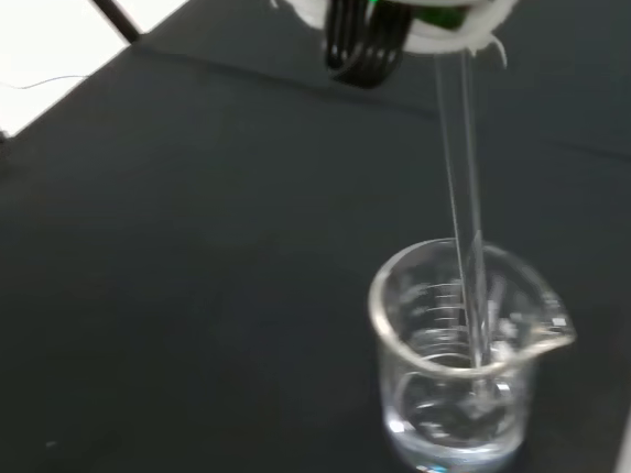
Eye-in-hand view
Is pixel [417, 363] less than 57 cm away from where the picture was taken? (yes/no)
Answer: Yes
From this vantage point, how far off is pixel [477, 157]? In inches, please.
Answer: Around 18.1 in.
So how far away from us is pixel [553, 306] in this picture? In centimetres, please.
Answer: It's roughly 25.4 cm from the lens.
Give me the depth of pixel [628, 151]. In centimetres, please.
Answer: 45.0 cm from the camera.
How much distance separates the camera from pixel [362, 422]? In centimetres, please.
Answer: The depth is 33.1 cm.
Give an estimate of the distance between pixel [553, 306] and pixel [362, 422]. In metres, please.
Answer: I get 0.121 m.
